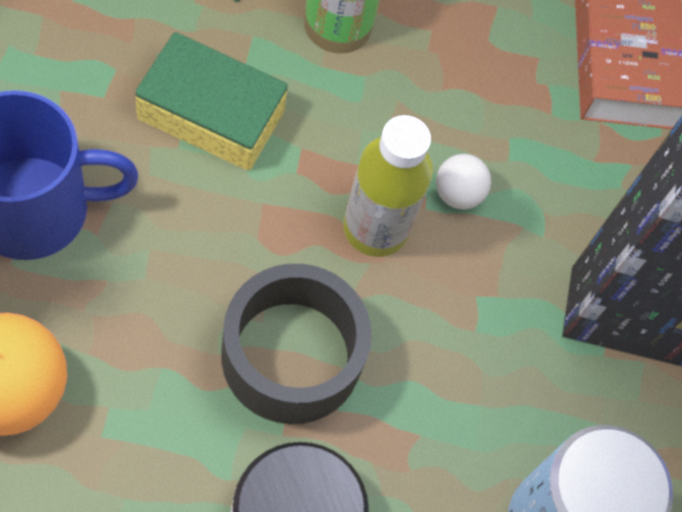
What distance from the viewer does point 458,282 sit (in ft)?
2.808

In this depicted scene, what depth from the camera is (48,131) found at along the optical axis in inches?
31.95

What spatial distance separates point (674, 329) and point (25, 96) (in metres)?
0.452

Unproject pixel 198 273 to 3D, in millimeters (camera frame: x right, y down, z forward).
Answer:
(-99, 12, 835)

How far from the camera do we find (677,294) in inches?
29.58

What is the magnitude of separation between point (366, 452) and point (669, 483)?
20.1 cm

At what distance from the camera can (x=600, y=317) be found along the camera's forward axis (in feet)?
2.642

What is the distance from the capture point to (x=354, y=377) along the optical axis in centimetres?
76.6

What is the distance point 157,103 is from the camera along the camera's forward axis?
84.4 cm

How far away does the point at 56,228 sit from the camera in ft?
2.620

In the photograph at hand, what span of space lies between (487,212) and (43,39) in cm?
35.3

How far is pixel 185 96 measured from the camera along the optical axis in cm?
84.9

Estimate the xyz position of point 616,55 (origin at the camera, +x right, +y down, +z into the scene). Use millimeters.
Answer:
(211, -154, 915)

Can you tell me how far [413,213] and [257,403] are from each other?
164mm

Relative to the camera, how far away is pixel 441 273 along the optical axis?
85.7 centimetres

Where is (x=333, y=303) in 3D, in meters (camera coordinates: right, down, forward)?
(-0.005, 0.032, 0.807)
